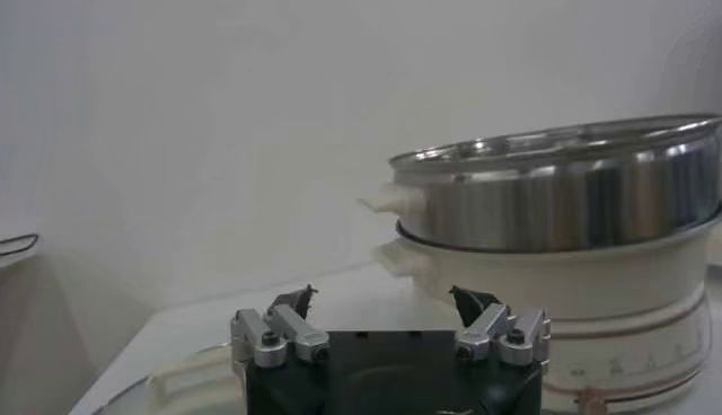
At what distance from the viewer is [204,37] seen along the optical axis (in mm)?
596

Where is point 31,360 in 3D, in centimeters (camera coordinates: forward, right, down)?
(65.1, -58.7, 26.7)

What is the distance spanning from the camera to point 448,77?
0.685m

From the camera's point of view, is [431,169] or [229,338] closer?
[431,169]

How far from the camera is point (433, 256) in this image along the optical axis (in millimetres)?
309

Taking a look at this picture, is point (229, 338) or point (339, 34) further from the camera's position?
point (339, 34)

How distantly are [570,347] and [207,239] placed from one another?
0.593 metres

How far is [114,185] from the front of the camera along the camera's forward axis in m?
0.619

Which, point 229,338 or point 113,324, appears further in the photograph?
point 113,324

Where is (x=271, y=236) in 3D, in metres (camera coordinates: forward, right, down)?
(0.691, -0.170, 0.050)

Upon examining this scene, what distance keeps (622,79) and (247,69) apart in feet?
2.426

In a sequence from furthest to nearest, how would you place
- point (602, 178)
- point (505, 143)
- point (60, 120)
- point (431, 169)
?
1. point (60, 120)
2. point (505, 143)
3. point (431, 169)
4. point (602, 178)

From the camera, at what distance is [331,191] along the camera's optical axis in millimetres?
694

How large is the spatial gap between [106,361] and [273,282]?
33.6 cm

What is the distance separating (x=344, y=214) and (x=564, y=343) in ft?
1.599

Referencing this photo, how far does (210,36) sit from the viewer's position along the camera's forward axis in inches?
23.55

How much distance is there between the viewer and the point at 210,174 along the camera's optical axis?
646 millimetres

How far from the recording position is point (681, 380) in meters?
0.278

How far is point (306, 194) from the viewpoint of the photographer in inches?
27.02

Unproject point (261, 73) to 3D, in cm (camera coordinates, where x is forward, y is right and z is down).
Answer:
(62.6, -17.2, -22.9)

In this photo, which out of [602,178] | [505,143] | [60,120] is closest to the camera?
[602,178]

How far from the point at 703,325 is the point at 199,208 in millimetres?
673

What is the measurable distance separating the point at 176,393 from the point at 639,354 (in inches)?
15.48
